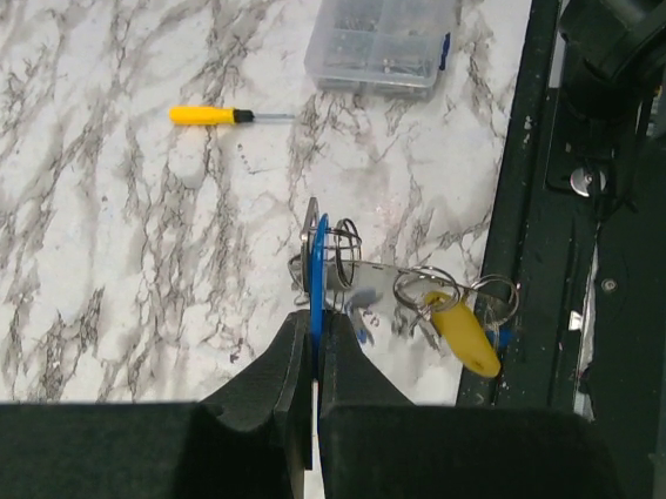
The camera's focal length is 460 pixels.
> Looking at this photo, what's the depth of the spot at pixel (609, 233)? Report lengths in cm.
40.3 cm
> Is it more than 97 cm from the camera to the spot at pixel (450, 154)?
Nope
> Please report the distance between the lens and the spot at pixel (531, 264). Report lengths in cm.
41.2 cm
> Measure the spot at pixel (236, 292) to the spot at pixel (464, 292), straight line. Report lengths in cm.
21.9 cm
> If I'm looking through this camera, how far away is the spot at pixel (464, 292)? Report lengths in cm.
41.0 cm
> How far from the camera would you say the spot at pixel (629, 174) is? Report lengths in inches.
16.2 in
